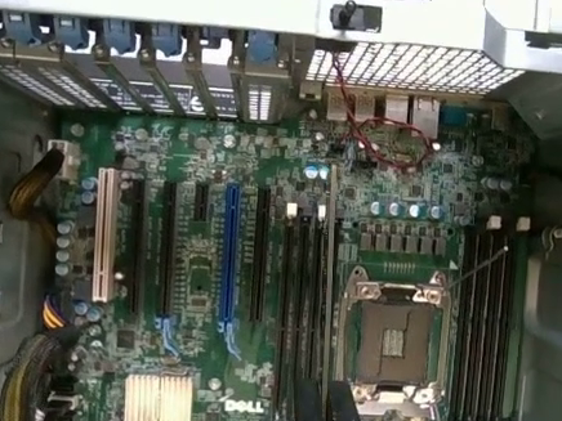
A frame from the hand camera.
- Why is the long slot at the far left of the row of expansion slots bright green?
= It isn't green; it's beige.
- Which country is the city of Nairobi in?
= Nairobi is in Kenya.
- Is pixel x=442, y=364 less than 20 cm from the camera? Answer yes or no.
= No.
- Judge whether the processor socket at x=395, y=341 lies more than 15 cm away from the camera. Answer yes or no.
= Yes.
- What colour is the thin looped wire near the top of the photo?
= The thin looped wire is red.
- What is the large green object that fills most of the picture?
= A computer motherboard
